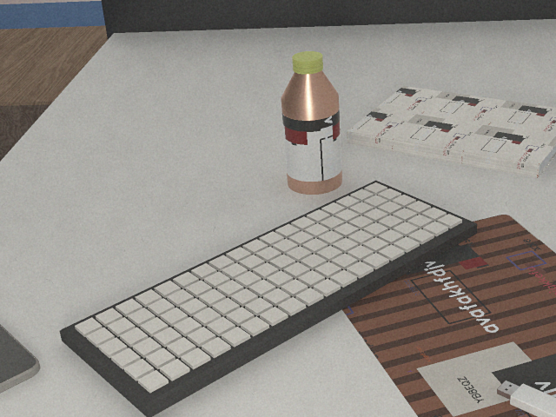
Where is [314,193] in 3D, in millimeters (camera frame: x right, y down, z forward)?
(38, -16, 947)

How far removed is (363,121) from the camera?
106.7 centimetres

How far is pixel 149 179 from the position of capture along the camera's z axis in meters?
1.01

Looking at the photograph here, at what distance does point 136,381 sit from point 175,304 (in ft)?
0.32

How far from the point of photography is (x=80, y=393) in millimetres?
693

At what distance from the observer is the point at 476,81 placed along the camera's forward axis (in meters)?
1.19

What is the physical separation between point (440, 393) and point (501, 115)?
47.5 cm

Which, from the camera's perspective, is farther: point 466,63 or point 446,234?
point 466,63

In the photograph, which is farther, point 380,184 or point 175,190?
point 175,190

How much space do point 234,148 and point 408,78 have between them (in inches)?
11.38

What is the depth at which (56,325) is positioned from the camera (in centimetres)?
77.5

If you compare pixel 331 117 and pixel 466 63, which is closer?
pixel 331 117

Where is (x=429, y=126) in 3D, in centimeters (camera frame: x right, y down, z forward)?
(17.0, -9.2, 104.0)

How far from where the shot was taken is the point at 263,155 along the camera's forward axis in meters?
1.04

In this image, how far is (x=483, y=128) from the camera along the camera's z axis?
102.5cm

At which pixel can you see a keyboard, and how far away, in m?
[260, 294], 0.762 m

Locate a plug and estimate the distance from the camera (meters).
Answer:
(528, 399), 0.640 meters

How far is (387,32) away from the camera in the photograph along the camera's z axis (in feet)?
4.56

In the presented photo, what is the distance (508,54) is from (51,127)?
618 mm
